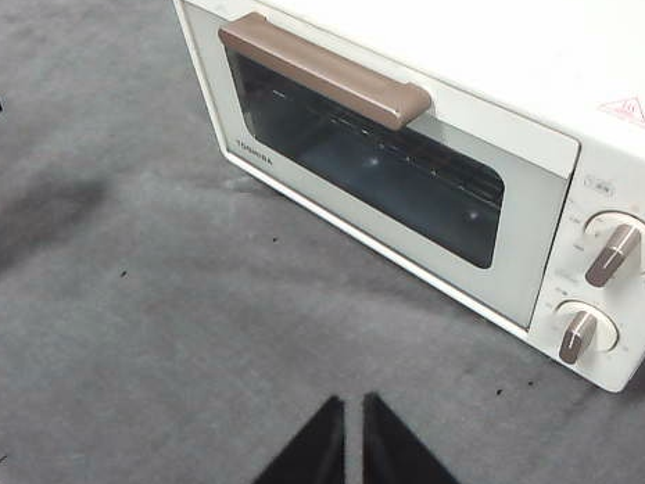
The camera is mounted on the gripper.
measured depth of point (538, 4): 34.0 centimeters
camera proximity point (604, 425) vs point (207, 354): point (604, 425)
spatial distance point (207, 354) to point (398, 348): 14.0 centimeters
depth at point (398, 348): 44.4 centimeters
3D distance between point (538, 4) and point (604, 425): 26.0 centimeters
3D dist point (501, 362) to point (11, 275): 39.5 centimeters
point (11, 275) distance from viewpoint: 52.6 centimeters
